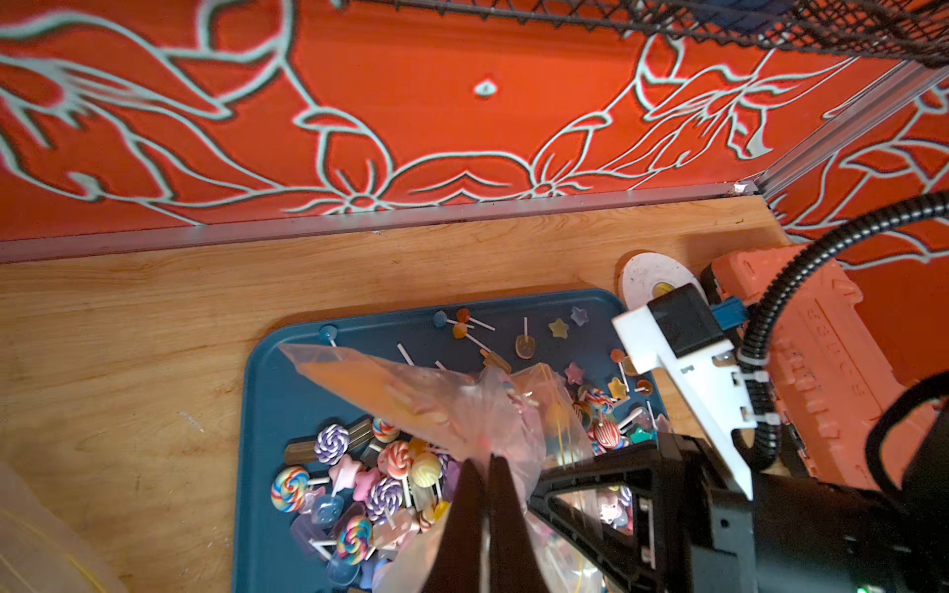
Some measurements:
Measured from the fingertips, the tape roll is 396 mm away.
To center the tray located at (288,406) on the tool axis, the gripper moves 158 mm to the left and 118 mm down.
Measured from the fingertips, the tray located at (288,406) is 242 mm away.
